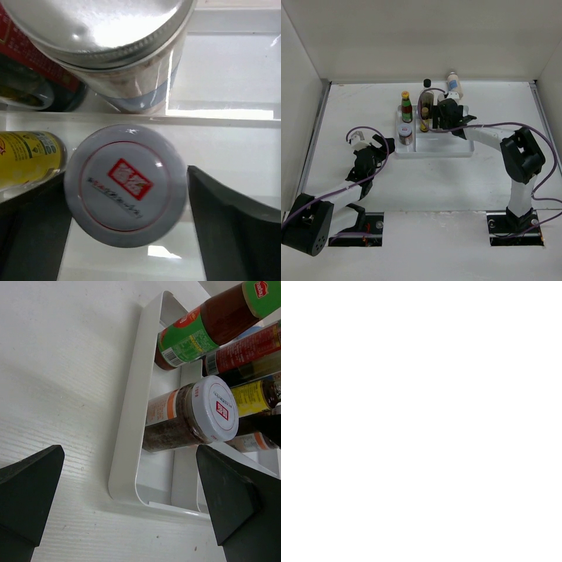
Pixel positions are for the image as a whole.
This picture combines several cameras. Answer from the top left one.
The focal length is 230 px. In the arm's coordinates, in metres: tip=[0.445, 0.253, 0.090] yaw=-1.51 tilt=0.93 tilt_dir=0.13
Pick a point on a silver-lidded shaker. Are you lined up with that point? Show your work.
Silver-lidded shaker: at (109, 35)
Going straight down, the gripper lands at: (131, 172)
Error right in the picture: about 0.008 m (measured parallel to the ground, though from here the point appears left of the landing spot)
Error up in the picture: about 0.042 m
Picture right, in the arm's axes = (cos(yaw), sin(yaw)) = (cos(-1.51), sin(-1.51)) = (0.061, -0.998)
Picture up, in the arm's axes = (-sin(yaw), cos(yaw)) = (0.998, 0.061)
Move = error right * picture right + error up * picture up = 0.008 * (0.061, -0.998) + 0.042 * (0.998, 0.061) = (0.042, -0.005) m
Target = tip + move = (0.445, 0.253) + (0.042, -0.005) = (0.487, 0.248) m
Distance to move = sqrt(0.042^2 + (-0.005)^2) = 0.042 m
Lined up (within 0.02 m)? 0.042 >= 0.02, so no
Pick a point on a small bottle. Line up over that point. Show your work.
Small bottle: at (10, 161)
Going straight down, the gripper lands at: (131, 172)
Error right in the picture: about -0.070 m
Error up in the picture: about 0.008 m
Picture right, in the arm's axes = (cos(yaw), sin(yaw)) = (cos(-1.51), sin(-1.51)) = (0.061, -0.998)
Picture up, in the arm's axes = (-sin(yaw), cos(yaw)) = (0.998, 0.061)
Move = error right * picture right + error up * picture up = -0.070 * (0.061, -0.998) + 0.008 * (0.998, 0.061) = (0.004, 0.070) m
Target = tip + move = (0.445, 0.253) + (0.004, 0.070) = (0.449, 0.323) m
Distance to move = sqrt(0.004^2 + 0.070^2) = 0.070 m
Lined up already (within 0.02 m)? 0.070 >= 0.02, so no
